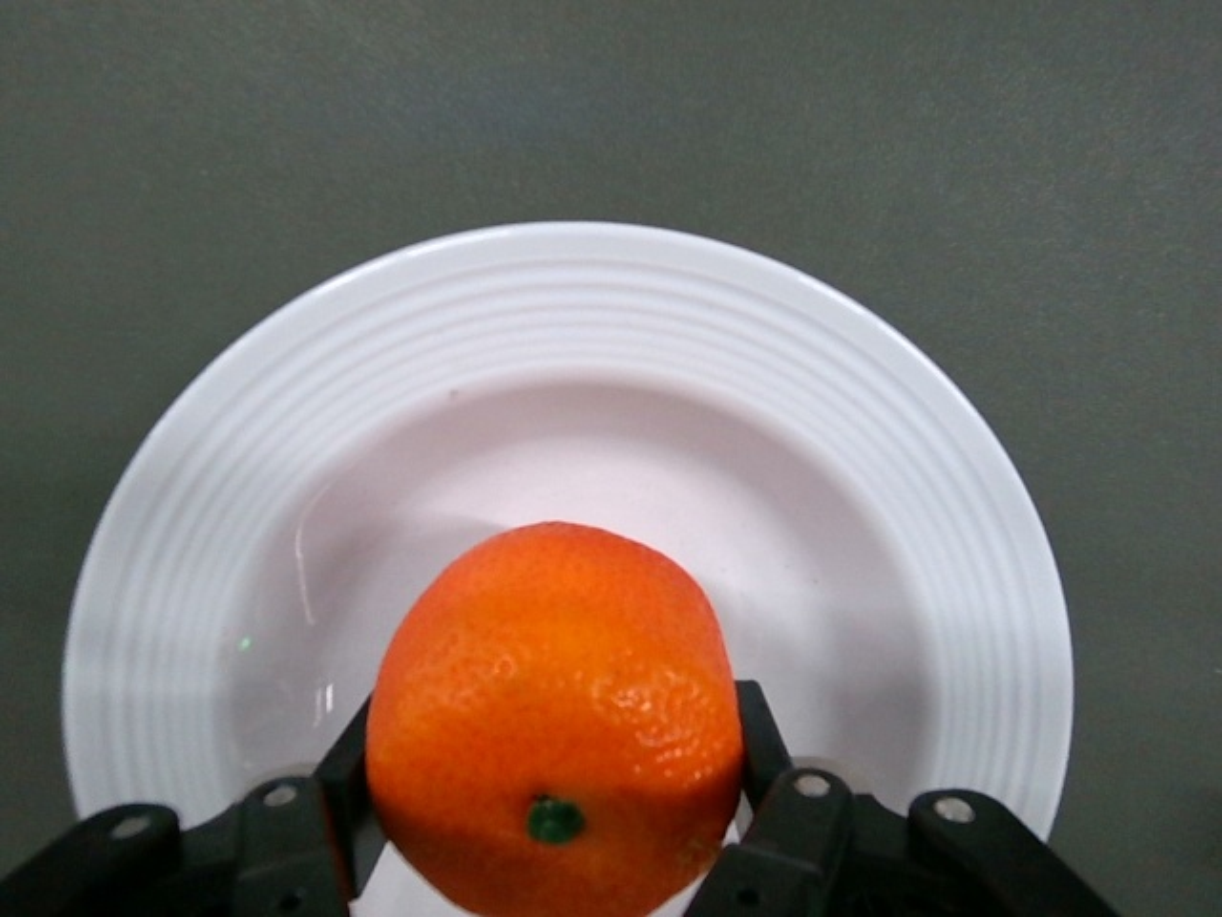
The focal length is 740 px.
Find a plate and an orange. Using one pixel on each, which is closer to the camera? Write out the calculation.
Plate: pixel (659, 386), depth ≈ 15.9 cm
Orange: pixel (554, 746), depth ≈ 10.9 cm
Comparison: 10.9 < 15.9
Closer: orange
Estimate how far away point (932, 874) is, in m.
0.099
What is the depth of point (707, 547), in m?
0.181
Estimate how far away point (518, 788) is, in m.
0.110
